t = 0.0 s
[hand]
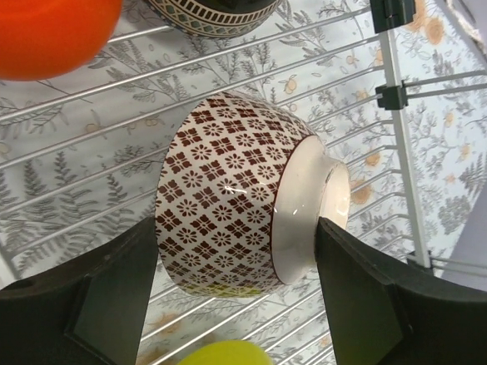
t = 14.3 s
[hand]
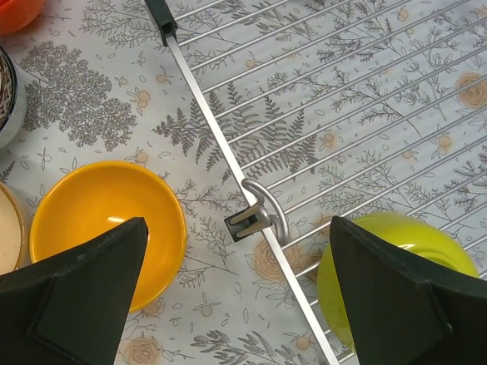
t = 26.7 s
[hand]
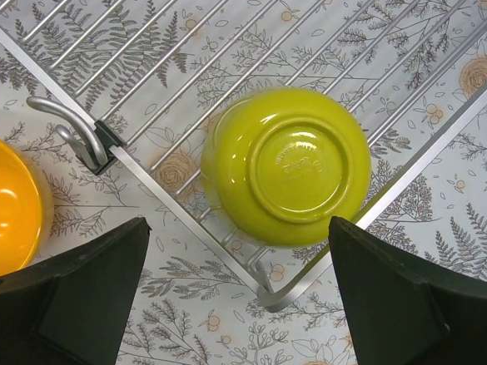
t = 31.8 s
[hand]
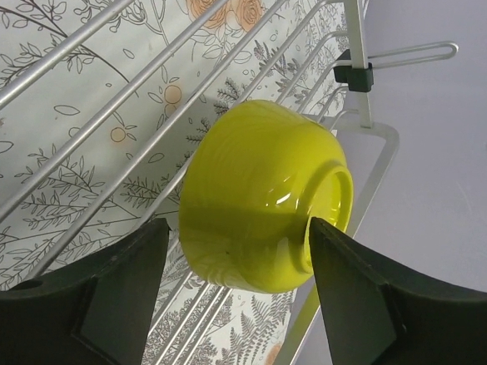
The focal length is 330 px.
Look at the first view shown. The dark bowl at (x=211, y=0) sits 17.4 cm from the camera.
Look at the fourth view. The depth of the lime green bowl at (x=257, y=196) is 14.0 cm.
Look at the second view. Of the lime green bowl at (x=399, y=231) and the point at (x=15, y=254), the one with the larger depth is the point at (x=15, y=254).
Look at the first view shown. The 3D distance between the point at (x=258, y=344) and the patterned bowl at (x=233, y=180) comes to 26.0 cm.
